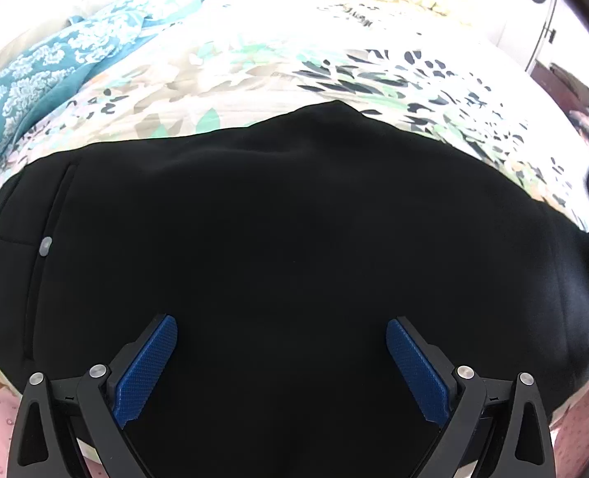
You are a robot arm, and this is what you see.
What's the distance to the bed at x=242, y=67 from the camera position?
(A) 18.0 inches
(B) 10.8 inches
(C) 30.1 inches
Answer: (B) 10.8 inches
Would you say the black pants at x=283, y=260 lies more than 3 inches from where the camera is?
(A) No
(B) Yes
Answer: (B) Yes
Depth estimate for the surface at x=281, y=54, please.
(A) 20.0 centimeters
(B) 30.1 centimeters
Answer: (B) 30.1 centimeters
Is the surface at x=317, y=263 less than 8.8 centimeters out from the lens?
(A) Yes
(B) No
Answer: (B) No
